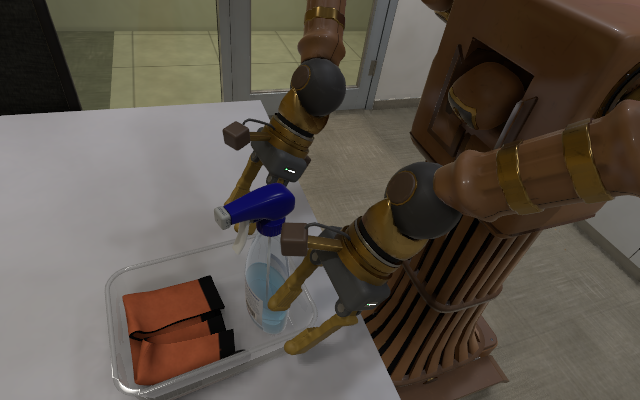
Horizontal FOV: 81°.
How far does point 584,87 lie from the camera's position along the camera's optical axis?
471mm

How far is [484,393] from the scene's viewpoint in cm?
128.8

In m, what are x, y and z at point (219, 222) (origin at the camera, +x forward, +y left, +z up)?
(0.383, 0.102, -0.023)

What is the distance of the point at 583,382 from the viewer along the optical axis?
1362 mm

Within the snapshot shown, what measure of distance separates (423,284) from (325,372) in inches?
18.55

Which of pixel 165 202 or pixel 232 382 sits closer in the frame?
pixel 232 382

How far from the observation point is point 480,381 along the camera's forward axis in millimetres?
1179

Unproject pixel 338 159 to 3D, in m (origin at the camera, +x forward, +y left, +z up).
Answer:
(2.163, -0.106, 0.232)

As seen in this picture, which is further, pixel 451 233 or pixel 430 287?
pixel 430 287

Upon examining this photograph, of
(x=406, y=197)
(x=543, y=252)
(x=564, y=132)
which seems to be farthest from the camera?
(x=543, y=252)

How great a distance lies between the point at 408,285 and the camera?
39.25 inches

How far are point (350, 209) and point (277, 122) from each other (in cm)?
140.9

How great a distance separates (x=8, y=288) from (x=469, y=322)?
994 mm

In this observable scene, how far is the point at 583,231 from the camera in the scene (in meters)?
1.969

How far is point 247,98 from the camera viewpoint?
2268mm

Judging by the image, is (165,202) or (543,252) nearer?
(165,202)

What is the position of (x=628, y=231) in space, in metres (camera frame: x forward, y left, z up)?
(1.739, -1.418, -0.145)

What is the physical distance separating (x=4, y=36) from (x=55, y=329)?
0.708m

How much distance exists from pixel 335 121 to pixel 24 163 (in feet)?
6.210

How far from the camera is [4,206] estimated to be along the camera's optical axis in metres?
0.670

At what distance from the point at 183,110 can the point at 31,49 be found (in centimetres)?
34.3

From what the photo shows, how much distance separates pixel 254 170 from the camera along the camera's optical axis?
0.558 metres

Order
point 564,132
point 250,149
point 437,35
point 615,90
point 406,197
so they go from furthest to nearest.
1. point 437,35
2. point 250,149
3. point 615,90
4. point 406,197
5. point 564,132
